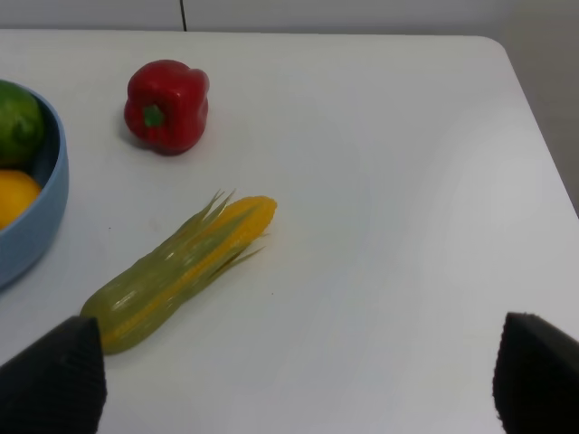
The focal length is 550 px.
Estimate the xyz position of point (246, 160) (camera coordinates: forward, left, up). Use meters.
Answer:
(0.538, 0.044, 0.056)

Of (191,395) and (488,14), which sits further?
(488,14)

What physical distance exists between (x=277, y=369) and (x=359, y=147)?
0.249 meters

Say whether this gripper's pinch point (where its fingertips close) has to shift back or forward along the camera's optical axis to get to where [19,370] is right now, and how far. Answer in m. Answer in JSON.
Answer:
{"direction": "back", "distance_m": 0.029}

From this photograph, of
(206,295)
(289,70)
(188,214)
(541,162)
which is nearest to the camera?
(206,295)

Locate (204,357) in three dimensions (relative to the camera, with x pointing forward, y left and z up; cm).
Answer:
(40.7, 6.4, -10.3)

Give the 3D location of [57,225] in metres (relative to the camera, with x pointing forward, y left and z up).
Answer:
(0.427, 0.180, -0.006)

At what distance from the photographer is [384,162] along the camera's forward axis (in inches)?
21.31

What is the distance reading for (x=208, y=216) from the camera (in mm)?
454

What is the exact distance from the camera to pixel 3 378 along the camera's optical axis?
89 millimetres

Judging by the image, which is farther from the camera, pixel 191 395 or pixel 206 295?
pixel 206 295

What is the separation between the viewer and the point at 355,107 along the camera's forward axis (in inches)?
23.37

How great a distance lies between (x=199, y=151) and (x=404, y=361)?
0.917 feet

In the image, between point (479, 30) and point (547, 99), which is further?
point (547, 99)

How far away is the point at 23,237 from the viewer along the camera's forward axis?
15.00 inches

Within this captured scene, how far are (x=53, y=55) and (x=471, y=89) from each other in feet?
1.554

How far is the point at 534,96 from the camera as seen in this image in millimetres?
779

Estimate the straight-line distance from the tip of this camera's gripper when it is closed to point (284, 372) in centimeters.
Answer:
29.3

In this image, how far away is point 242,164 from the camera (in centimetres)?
53.5

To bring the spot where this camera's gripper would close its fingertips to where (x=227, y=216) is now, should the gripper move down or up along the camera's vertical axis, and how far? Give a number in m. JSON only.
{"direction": "up", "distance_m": 0.031}

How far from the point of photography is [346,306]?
43.8 cm

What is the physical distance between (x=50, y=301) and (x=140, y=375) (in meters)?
0.100

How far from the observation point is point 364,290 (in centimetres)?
44.7

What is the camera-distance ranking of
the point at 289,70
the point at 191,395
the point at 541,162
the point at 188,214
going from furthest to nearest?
the point at 289,70 > the point at 541,162 > the point at 188,214 > the point at 191,395

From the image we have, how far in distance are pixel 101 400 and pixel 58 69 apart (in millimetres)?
583

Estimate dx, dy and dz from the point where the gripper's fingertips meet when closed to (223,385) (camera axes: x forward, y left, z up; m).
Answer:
(0.274, 0.051, -0.090)

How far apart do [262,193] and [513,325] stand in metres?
0.405
